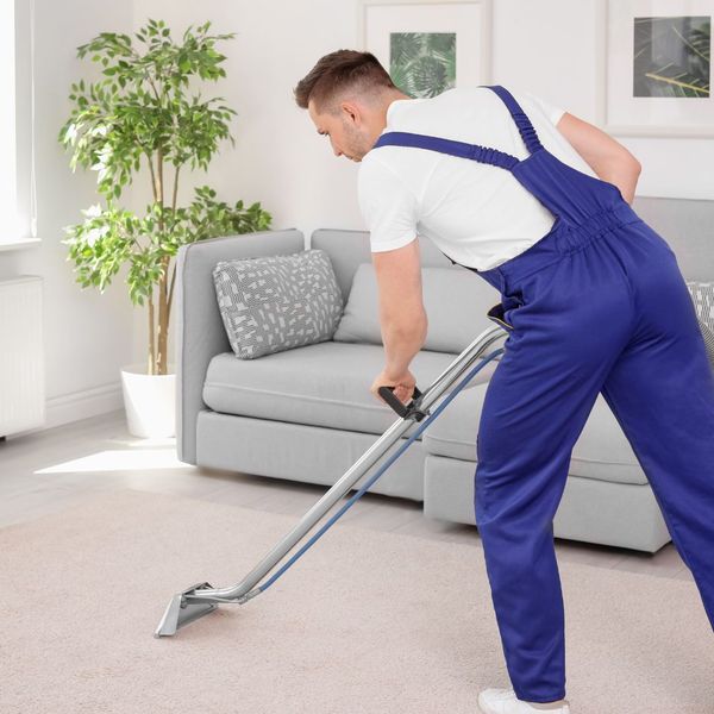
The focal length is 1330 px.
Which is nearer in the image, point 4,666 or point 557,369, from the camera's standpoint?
point 557,369

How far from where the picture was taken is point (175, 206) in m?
5.13

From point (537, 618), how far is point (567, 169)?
0.82m

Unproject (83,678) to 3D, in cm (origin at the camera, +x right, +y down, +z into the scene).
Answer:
(-56, 66, 274)

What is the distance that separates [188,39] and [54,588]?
2.27 meters

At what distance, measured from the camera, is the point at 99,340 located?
5.34 metres

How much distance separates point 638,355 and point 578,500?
3.94ft

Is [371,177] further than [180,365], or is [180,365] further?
[180,365]

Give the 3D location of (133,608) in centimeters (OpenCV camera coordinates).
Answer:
(-53, 59, 314)

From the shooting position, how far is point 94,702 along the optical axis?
2627mm

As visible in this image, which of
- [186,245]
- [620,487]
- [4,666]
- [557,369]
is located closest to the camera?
[557,369]

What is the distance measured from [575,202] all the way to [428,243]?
89.9 inches

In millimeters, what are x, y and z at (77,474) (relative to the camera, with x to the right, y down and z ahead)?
(-927, 390, 4414)

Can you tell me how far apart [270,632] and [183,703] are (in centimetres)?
40

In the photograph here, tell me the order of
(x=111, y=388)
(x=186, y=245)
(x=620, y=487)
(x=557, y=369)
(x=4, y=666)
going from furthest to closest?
(x=111, y=388) → (x=186, y=245) → (x=620, y=487) → (x=4, y=666) → (x=557, y=369)

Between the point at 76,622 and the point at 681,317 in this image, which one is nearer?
the point at 681,317

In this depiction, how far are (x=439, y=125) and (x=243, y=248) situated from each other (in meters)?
2.18

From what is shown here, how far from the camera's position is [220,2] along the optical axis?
5172 millimetres

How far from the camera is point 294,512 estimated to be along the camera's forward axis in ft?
13.0

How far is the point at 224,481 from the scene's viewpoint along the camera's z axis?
433 centimetres

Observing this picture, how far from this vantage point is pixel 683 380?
2.39m

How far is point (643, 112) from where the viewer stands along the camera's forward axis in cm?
439

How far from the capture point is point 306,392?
4.12 m
